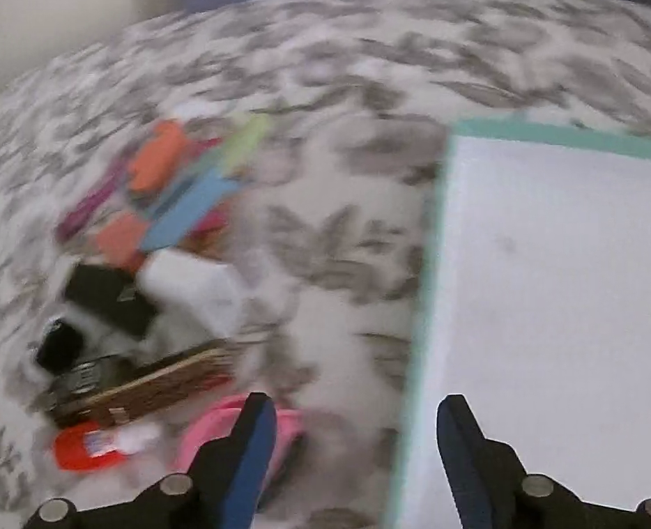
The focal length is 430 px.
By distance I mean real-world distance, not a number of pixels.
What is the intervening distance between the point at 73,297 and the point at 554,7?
0.457 meters

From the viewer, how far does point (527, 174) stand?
22.3 centimetres

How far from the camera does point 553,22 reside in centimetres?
29.8

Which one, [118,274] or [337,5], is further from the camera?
[337,5]

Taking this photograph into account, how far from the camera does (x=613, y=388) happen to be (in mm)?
157

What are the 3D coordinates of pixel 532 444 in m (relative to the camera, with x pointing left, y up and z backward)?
(-0.088, -0.077, -0.157)

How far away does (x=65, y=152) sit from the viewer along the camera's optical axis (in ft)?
1.247

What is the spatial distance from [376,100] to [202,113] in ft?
0.477

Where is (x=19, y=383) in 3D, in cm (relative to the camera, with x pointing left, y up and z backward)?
(22.6, -8.2, -24.7)

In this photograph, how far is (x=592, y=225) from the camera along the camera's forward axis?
0.198 meters

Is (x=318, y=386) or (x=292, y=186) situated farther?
(x=292, y=186)

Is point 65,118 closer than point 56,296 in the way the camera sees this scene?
No

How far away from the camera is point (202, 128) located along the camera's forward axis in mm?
321

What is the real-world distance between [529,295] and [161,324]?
20.2cm

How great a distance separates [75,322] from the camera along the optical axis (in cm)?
25.9

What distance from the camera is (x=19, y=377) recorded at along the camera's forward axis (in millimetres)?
250

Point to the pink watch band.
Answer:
(289,427)

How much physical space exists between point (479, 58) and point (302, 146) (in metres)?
0.156
